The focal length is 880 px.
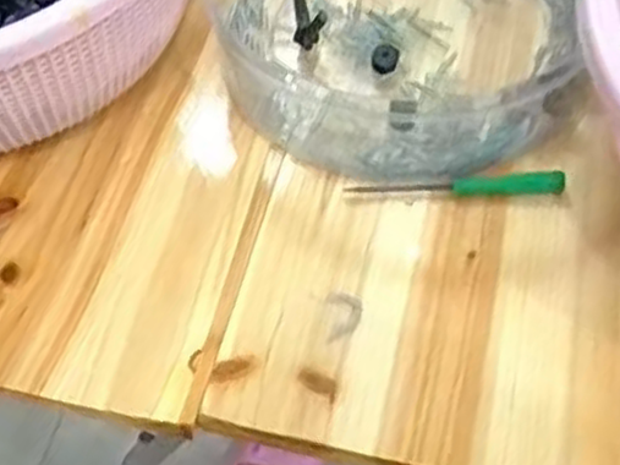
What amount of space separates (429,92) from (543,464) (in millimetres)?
188

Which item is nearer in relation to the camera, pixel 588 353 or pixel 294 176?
pixel 588 353

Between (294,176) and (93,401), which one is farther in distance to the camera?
(294,176)

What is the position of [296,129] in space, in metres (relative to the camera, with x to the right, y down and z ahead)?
(-0.007, -0.051, 0.432)

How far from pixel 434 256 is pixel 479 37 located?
0.138 meters

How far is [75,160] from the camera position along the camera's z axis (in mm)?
435

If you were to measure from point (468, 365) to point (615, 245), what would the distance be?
0.292 feet

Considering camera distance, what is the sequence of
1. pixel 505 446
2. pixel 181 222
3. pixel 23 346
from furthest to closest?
pixel 181 222 > pixel 23 346 > pixel 505 446

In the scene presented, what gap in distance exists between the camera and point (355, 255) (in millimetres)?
392

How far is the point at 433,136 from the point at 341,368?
0.120 m

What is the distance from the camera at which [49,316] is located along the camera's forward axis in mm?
384

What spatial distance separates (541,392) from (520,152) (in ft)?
0.378

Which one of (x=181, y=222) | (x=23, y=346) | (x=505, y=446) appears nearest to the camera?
(x=505, y=446)

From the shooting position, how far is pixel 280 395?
35.7cm

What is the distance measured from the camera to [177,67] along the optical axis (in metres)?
0.470

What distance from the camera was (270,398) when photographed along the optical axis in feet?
1.168

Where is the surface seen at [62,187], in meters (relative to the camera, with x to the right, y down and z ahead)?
(-0.120, -0.022, 0.426)

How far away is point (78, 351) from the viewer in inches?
14.72

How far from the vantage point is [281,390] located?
35.8 centimetres

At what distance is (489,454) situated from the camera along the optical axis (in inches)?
13.29

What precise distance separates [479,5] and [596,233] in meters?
0.152

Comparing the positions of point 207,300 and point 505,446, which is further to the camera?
point 207,300

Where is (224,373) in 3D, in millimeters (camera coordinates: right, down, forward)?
(-35, 58, 364)
